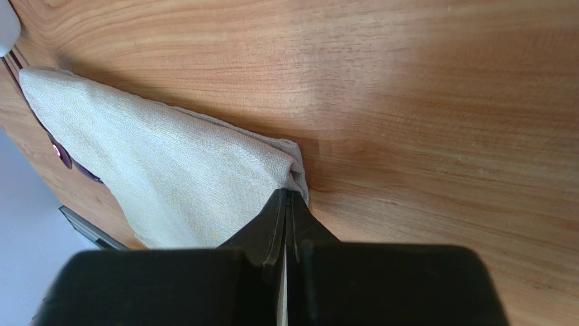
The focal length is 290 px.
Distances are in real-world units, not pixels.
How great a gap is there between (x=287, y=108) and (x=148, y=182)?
0.164 m

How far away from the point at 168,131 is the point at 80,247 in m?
0.871

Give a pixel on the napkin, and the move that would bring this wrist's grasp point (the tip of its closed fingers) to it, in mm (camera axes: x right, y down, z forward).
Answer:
(170, 176), offset (-81, -7, 57)

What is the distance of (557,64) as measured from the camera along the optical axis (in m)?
0.069

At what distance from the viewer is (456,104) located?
3.41 inches

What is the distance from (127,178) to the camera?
0.258 metres

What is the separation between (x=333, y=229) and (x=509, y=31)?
11.0cm

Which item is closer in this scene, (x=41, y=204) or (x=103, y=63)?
(x=103, y=63)

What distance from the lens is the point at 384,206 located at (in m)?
0.124

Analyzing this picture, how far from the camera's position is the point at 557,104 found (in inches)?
2.89

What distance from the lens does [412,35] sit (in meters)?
0.083

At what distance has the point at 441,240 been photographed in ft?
0.383

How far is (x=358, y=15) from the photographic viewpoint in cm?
8.9

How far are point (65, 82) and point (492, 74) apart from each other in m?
0.253

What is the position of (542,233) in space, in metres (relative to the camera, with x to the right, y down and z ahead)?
(0.082, 0.023, 0.093)

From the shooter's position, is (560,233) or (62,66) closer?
(560,233)

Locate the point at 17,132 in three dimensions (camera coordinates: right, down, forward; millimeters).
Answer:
(-481, -53, 518)

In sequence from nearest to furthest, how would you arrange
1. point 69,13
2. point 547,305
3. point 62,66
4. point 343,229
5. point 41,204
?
point 547,305, point 343,229, point 69,13, point 62,66, point 41,204
